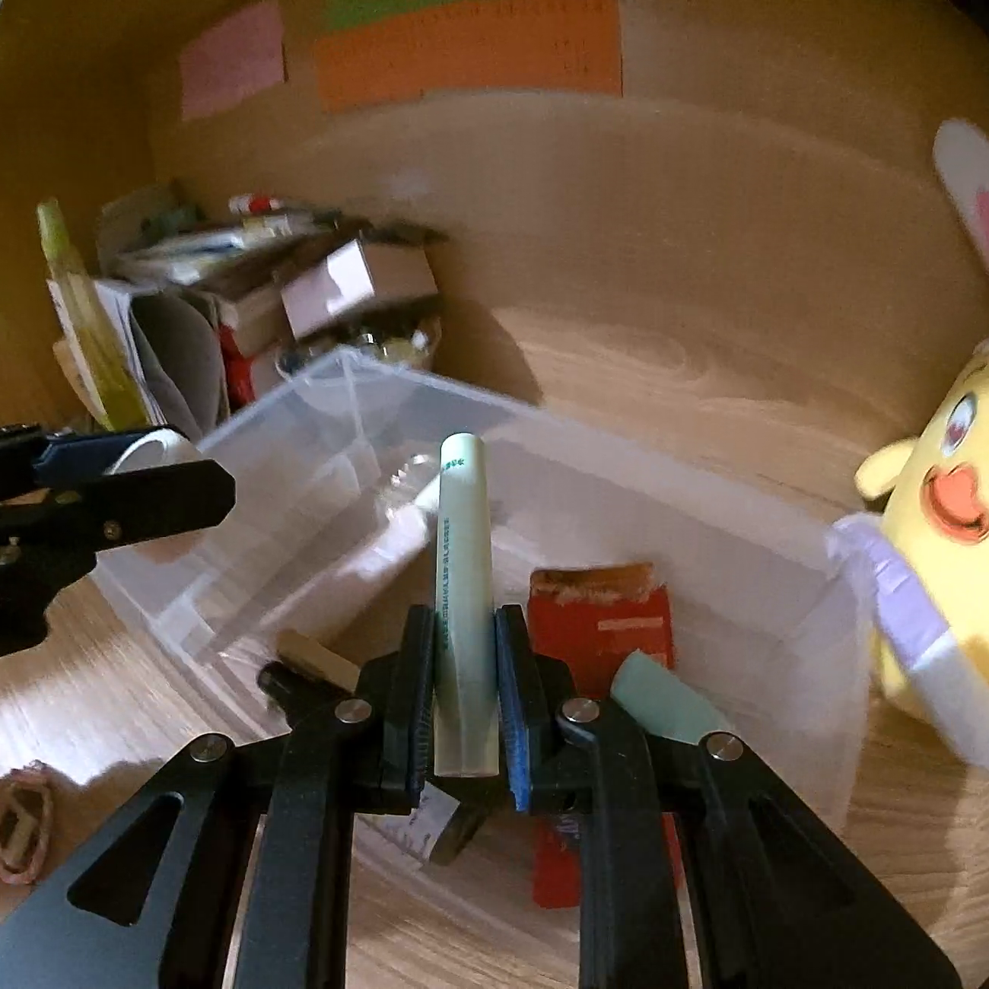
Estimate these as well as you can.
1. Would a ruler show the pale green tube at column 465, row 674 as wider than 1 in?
nope
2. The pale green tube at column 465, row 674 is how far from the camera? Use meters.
0.105 m
